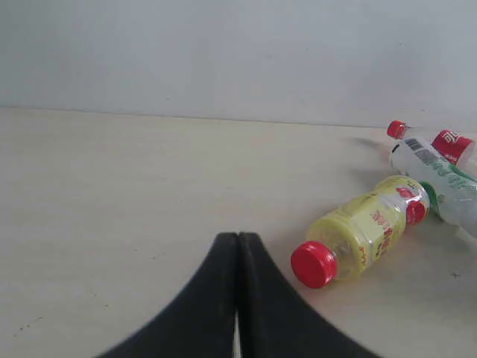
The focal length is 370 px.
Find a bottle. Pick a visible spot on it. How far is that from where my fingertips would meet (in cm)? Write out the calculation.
Where the fingertips would meet: pixel (242, 260), depth: about 12.0 cm
Bottle: pixel (353, 235), depth: about 34.1 cm
Forward = object depth - fingertip depth = 34.1 - 12.0 = 22.1 cm
Right of the fingertips: about 10.6 cm
Down from the fingertips: about 3.6 cm
Distance = sqrt(forward^2 + right^2 + down^2) = sqrt(22.1^2 + 10.6^2 + 3.6^2) = 24.8 cm
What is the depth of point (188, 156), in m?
0.559
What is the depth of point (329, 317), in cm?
33.1
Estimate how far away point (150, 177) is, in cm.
49.7
